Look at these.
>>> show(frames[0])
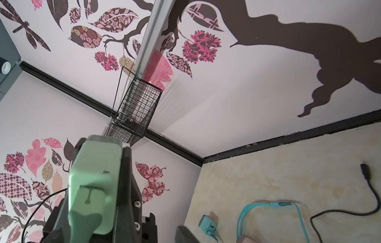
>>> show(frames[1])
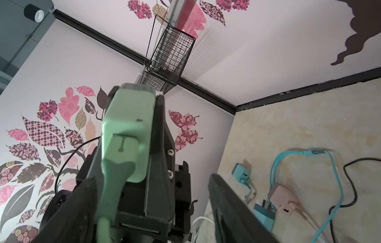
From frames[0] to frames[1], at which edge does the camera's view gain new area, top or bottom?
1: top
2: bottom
2
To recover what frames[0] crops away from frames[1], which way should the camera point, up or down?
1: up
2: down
2
